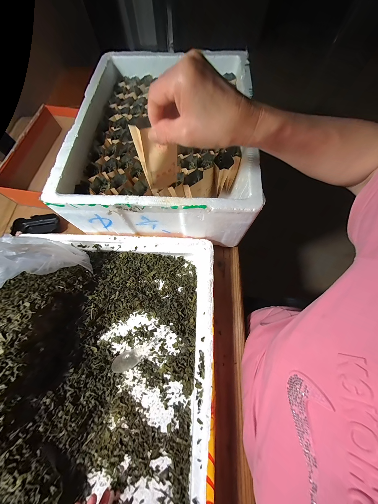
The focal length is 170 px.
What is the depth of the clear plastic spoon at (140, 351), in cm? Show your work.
Edges: (111, 368), (162, 337)
Real span parallel to the image plane ≈ 11.4 cm
Span in pixels = sqrt((162 - 111)^2 + (368 - 337)^2) = 60 px
Distance = focal length * real span / span in pixels = 170 * 11.4 / 60 = 32.3 cm
